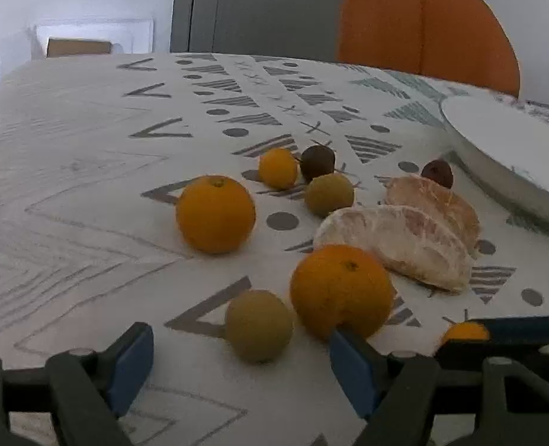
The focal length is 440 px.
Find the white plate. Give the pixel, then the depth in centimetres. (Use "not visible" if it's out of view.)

(539, 166), 38.2 cm

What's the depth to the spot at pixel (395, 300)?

roughly 21.1 cm

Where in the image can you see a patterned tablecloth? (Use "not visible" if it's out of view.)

(42, 189)

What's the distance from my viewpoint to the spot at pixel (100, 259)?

roughly 19.3 cm

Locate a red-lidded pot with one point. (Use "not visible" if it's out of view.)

not visible

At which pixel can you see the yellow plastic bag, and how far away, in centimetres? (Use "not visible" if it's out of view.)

not visible

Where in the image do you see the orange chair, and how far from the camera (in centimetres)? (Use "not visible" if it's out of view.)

(424, 23), 83.2 cm

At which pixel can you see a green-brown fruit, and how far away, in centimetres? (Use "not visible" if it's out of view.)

(259, 326), 15.9 cm

